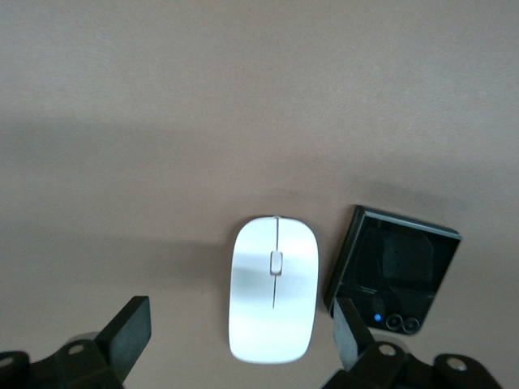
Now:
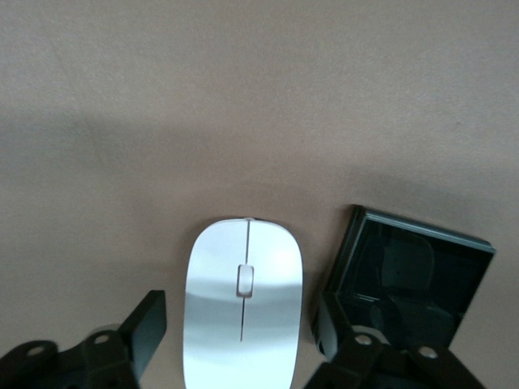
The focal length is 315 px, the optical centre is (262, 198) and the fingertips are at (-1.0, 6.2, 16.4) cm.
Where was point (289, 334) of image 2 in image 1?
[309, 304]
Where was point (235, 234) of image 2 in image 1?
[268, 229]
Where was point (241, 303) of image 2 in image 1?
[274, 280]
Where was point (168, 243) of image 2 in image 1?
[216, 236]
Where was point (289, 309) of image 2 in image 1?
[309, 284]
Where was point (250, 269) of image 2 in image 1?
[279, 254]
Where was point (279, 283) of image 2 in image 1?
[301, 265]
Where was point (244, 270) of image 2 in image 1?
[275, 255]
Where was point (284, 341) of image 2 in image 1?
[305, 308]
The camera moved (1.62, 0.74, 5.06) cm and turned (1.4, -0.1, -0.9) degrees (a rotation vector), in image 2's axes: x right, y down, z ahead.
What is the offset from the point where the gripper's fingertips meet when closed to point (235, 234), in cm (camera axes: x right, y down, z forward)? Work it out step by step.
Same point in image 1: (268, 229)
Lens distortion: small
Without the rotation = (268, 229) rotated by (-1.4, 0.1, 0.9) degrees = (268, 237)
Parallax in x = 268 - 235 = 33 px
Pixels from centre = 268 - 262 = 6 px
Depth = (focal length × move right - pixels from centre × move ahead) / parallax = (315 × 1.62 - 6 × 5.06) / 33 = (510.3 - 30.36) / 33 = 479.94 / 33 = 14.5 cm
Right of the camera = (x - centre x) × depth / focal length = (235 - 262) × 14.5 / 315 = -1.2 cm
Down from the camera = (y - centre y) × depth / focal length = (234 - 198) × 14.5 / 315 = 1.7 cm
Offset = (right, down, depth) - fingertips = (-1.2, 1.7, 14.5) - (-1.0, 6.2, 16.4) = (-0.2, -4.5, -1.9) cm
Is that point where the fingertips would close? no
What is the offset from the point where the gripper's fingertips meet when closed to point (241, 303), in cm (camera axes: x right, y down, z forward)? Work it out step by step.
Same point in image 1: (274, 280)
Lens distortion: small
Without the rotation = (274, 280) rotated by (-1.4, 0.1, 0.9) degrees = (273, 288)
Parallax in x = 273 - 241 = 32 px
Pixels from centre = 273 - 262 = 11 px
Depth = (focal length × move right - pixels from centre × move ahead) / parallax = (315 × 1.62 - 11 × 5.06) / 32 = (510.3 - 55.66) / 32 = 454.64 / 32 = 14.2 cm
Right of the camera = (x - centre x) × depth / focal length = (241 - 262) × 14.2 / 315 = -0.9 cm
Down from the camera = (y - centre y) × depth / focal length = (303 - 198) × 14.2 / 315 = 4.7 cm
Offset = (right, down, depth) - fingertips = (-0.9, 4.7, 14.2) - (-1.0, 6.2, 16.4) = (0.1, -1.5, -2.2) cm
Is that point where the fingertips would close? maybe
